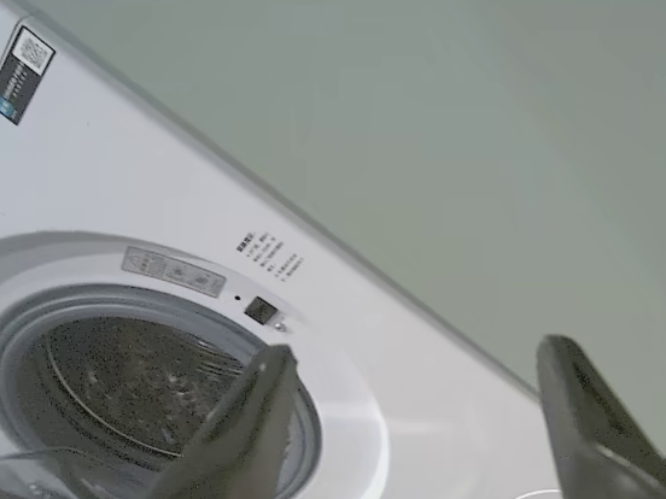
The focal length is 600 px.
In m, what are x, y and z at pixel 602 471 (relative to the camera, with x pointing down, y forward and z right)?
(0.031, 0.076, 0.037)

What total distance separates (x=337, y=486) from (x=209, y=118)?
42.1 centimetres

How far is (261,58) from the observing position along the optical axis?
0.39m

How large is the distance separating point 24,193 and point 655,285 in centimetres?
48.6

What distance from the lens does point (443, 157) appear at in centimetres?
40.6

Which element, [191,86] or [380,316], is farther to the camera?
[380,316]

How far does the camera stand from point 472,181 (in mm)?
412

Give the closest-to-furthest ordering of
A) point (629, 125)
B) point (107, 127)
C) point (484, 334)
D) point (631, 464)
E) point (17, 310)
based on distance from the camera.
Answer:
point (631, 464)
point (629, 125)
point (107, 127)
point (484, 334)
point (17, 310)

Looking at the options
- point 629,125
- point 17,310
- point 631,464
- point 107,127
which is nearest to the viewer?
point 631,464

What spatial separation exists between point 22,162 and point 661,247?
0.47 metres

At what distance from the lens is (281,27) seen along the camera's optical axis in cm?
37.8

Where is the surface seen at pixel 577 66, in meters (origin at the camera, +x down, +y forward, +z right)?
(-0.118, 0.365, 0.155)

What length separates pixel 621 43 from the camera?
1.160 feet

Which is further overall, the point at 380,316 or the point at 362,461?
the point at 362,461

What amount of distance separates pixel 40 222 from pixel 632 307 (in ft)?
1.54

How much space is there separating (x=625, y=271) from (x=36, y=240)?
463mm

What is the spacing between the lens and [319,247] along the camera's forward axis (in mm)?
457

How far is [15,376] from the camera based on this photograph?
60.7cm

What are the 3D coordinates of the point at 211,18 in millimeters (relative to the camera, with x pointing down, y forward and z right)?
(-141, 381, -74)

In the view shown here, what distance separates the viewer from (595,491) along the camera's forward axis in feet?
0.26

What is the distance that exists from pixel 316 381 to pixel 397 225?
0.638ft

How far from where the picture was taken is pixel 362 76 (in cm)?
38.6

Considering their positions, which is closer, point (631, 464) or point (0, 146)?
point (631, 464)
